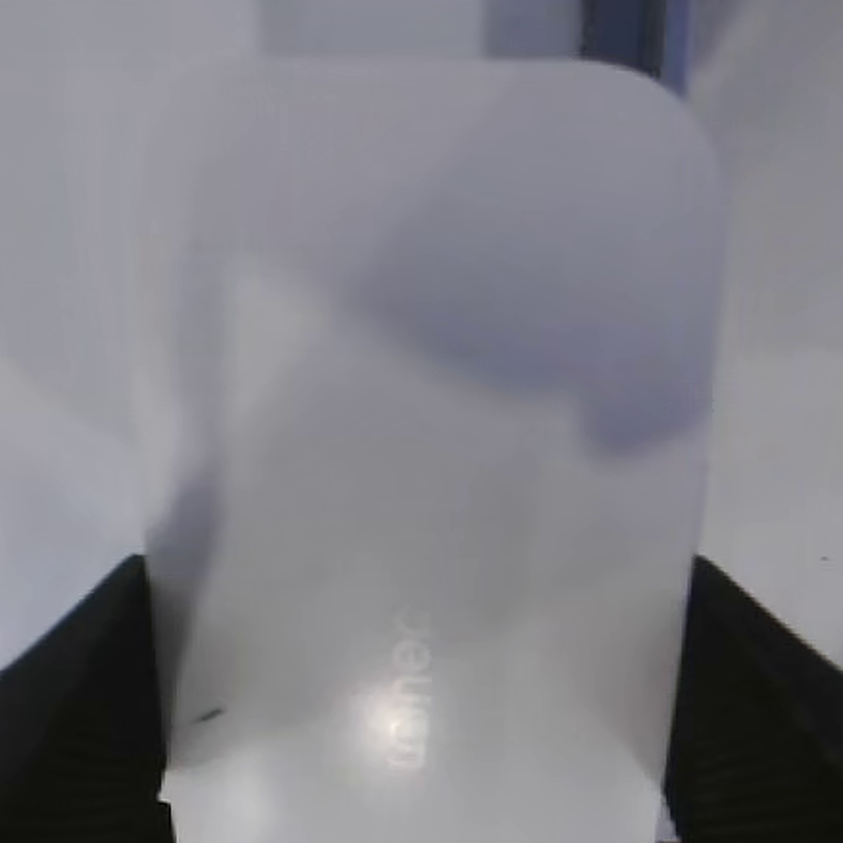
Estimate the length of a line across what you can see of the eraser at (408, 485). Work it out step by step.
Real span ~ 5.6 cm
Edge pixels: (178, 484), (704, 487)
Span in the image = sqrt((704 - 178)**2 + (487 - 484)**2) = 526 px
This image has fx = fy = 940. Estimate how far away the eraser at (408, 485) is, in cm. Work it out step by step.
Depth = focal length * real span / span in the image = 940 * 5.6 / 526 = 10.0 cm
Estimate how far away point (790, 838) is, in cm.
7.9
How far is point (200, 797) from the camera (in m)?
0.114
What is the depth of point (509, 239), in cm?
9.3
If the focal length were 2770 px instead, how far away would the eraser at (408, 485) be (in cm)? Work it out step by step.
Depth = focal length * real span / span in the image = 2770 * 5.6 / 526 = 29.5 cm
